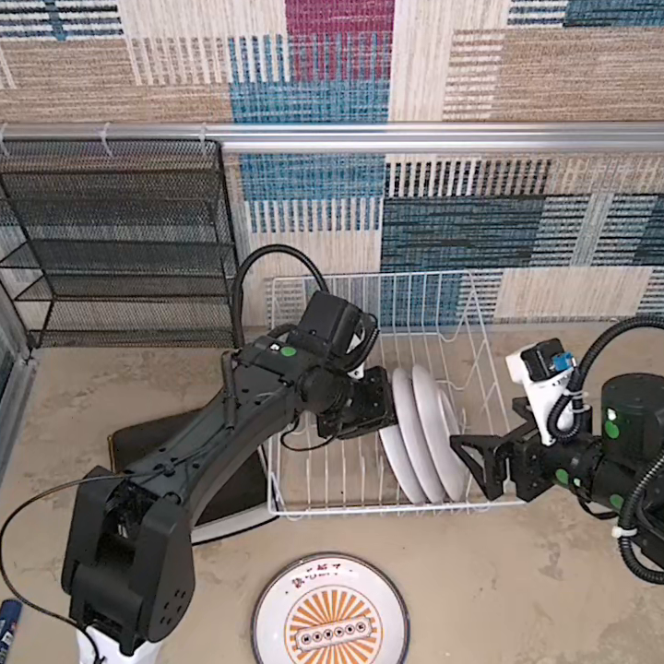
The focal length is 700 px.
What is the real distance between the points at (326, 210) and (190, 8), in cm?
34.5
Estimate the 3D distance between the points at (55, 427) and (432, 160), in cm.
71.2
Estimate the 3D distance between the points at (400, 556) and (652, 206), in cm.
66.9
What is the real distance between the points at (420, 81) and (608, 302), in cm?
54.5
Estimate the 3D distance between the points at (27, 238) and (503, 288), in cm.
77.7
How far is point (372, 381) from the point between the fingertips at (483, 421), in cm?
14.5
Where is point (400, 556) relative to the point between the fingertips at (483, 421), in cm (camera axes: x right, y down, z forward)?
-7.0, 19.0, 20.1
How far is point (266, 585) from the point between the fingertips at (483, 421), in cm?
36.8
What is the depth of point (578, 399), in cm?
63.2
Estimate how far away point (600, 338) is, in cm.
60.8
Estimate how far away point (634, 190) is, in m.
1.066
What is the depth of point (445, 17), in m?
0.854
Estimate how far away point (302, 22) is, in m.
0.854
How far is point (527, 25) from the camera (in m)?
0.866
